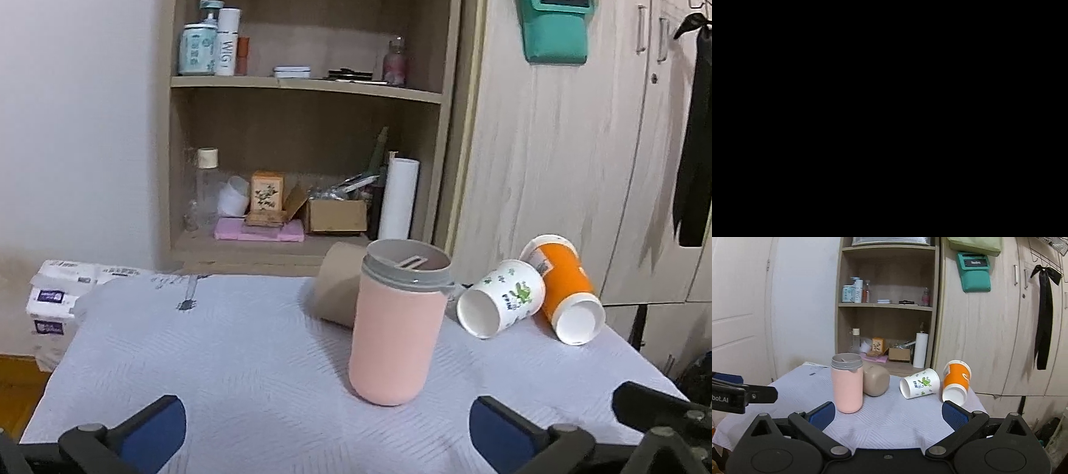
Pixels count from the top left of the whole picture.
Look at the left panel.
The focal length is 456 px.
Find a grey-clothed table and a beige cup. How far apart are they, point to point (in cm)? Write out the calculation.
Grey-clothed table: pixel (220, 357), depth ≈ 36.6 cm
Beige cup: pixel (339, 290), depth ≈ 40.3 cm
Gap across the image ≈ 11.3 cm
Depth gap = 40.3 - 36.6 = 3.7 cm
Total distance = √(gap across the image² + depth gap²) = √(11.3² + 3.7²) = 11.9 cm
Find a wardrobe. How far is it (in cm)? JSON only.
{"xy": [592, 150], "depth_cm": 71.6}
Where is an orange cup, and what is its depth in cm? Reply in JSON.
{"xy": [564, 290], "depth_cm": 44.4}
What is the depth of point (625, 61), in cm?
63.8
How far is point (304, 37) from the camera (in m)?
0.895
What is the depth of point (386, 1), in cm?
86.6
